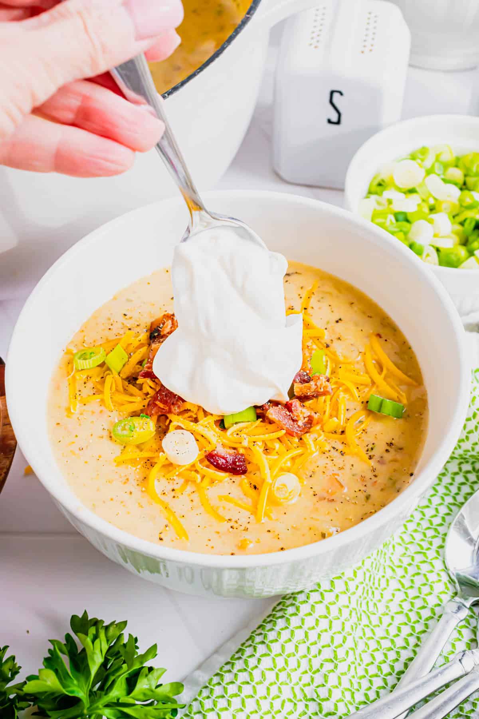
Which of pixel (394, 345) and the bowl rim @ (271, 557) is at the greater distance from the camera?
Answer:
Pixel (394, 345).
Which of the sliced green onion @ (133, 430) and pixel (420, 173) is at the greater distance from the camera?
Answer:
Pixel (420, 173).
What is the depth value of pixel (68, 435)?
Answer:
~42.9 cm.
